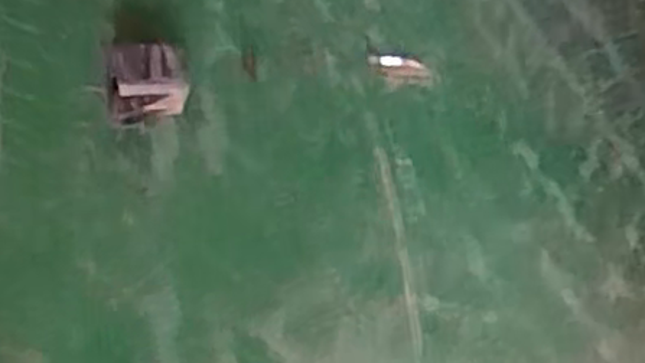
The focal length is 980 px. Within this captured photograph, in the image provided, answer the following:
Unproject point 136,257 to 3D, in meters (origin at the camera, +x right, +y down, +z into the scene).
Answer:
(-0.119, 0.048, 0.619)

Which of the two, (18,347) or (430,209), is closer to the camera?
(18,347)

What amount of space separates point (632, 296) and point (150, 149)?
0.327m

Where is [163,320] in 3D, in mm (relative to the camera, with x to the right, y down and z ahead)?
(-99, 87, 606)

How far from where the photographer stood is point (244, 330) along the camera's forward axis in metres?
0.607

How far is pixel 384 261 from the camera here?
2.089 feet

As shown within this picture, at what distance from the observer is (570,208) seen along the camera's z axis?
66.2 centimetres

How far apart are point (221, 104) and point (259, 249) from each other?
10.7 centimetres

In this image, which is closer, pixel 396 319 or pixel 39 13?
pixel 396 319

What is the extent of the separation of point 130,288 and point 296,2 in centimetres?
24.4

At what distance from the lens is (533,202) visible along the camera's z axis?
662 mm

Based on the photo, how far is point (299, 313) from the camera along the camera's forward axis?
2.019 ft

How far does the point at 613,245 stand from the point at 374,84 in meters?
0.192

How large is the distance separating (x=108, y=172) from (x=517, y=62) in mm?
296

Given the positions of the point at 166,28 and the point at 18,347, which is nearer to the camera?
the point at 18,347

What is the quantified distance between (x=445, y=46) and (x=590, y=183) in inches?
5.42

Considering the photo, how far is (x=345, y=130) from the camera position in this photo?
2.205ft

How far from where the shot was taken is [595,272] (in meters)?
0.643

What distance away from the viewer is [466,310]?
0.626 metres

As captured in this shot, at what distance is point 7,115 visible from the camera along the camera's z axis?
0.656 meters

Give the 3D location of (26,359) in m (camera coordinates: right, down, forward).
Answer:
(-0.181, 0.109, 0.585)
